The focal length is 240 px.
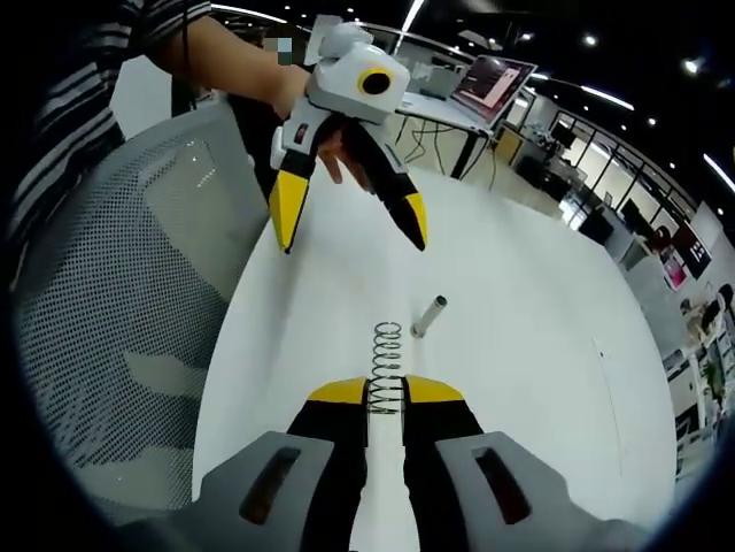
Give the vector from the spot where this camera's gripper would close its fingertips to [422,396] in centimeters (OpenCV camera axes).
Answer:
(1.4, -1.2, -3.7)

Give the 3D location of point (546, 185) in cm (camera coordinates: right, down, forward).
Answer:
(361.8, -188.6, 406.5)

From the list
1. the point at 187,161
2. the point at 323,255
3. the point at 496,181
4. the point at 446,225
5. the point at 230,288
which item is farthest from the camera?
the point at 496,181

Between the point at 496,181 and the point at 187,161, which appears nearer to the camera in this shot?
the point at 187,161

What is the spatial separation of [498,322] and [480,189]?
1.433ft

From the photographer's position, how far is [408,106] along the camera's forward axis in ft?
1.57

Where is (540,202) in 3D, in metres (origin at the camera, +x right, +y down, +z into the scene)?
(2.947, -1.279, 3.561)

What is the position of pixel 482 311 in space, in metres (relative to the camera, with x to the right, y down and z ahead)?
(0.136, 0.048, 0.291)

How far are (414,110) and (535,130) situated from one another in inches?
219.75

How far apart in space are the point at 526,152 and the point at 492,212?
16.728 feet

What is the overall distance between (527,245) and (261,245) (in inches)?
19.82

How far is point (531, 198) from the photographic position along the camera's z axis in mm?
3523

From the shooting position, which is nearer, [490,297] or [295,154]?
[295,154]

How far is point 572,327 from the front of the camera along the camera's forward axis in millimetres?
321

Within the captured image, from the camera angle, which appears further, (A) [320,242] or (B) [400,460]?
(A) [320,242]

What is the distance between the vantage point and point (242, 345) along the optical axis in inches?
7.42

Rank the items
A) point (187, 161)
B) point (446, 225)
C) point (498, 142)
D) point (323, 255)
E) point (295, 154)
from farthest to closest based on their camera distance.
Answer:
1. point (498, 142)
2. point (446, 225)
3. point (323, 255)
4. point (187, 161)
5. point (295, 154)

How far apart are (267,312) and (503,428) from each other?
0.27 m

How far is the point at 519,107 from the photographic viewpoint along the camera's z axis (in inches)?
160.24

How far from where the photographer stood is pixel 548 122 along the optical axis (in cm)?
402.8

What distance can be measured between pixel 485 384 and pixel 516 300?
0.16 m

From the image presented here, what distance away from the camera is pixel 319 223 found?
325 millimetres

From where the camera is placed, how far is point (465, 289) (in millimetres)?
310

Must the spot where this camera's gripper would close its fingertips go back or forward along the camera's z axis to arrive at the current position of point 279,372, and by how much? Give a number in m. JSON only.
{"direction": "forward", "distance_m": 0.058}

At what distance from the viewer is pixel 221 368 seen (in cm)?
16.8

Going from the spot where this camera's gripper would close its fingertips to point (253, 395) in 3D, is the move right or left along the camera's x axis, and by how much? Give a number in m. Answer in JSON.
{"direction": "left", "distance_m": 0.105}

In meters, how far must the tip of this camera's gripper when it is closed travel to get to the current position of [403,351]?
0.11
